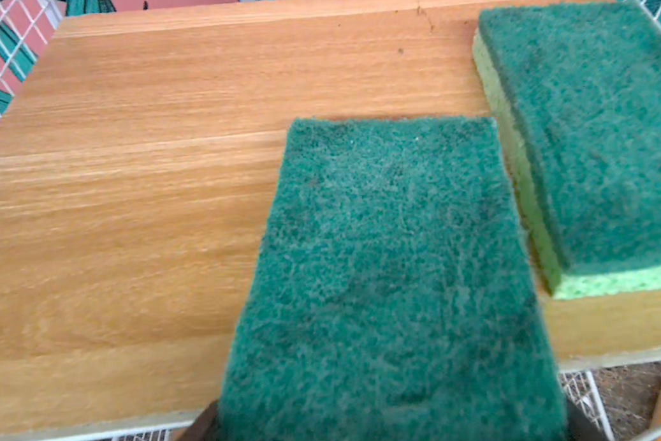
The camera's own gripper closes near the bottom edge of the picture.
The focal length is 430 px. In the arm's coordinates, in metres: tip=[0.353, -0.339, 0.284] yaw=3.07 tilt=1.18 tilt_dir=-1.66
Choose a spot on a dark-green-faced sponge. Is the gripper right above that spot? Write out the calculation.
Dark-green-faced sponge: pixel (640, 143)
Going straight down, the gripper lands at: (381, 424)
Gap right in the picture: about 0.081 m
Gap up in the picture: about 0.072 m
Picture right, in the arm's axes = (cos(yaw), sin(yaw)) = (cos(3.07), sin(3.07)) = (-0.997, 0.072)
Picture up, in the arm's axes = (-sin(yaw), cos(yaw)) = (-0.072, -0.997)
Move = gap right * picture right + gap up * picture up = 0.081 * (-0.997, 0.072) + 0.072 * (-0.072, -0.997) = (-0.086, -0.066) m
Target = tip + move = (0.353, -0.339) + (-0.086, -0.066) = (0.267, -0.405) m
Length of the move = sqrt((-0.086)^2 + (-0.066)^2) = 0.108 m
Lined up (within 0.02 m)? 0.108 >= 0.02, so no
